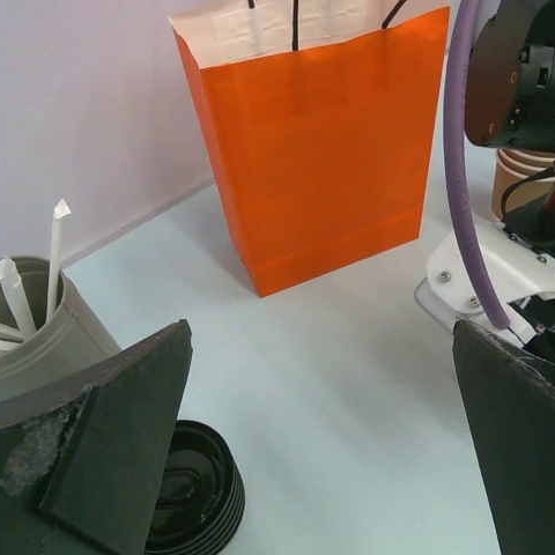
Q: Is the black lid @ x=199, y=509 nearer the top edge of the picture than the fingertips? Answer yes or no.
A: No
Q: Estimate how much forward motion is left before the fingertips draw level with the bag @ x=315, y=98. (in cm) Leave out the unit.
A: 25.5
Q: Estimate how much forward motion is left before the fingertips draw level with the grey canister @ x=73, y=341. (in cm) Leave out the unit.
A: 10.3
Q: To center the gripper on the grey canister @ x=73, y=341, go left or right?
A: left
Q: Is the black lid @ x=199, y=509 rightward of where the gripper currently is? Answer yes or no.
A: No
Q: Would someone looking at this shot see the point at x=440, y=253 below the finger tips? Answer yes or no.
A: No
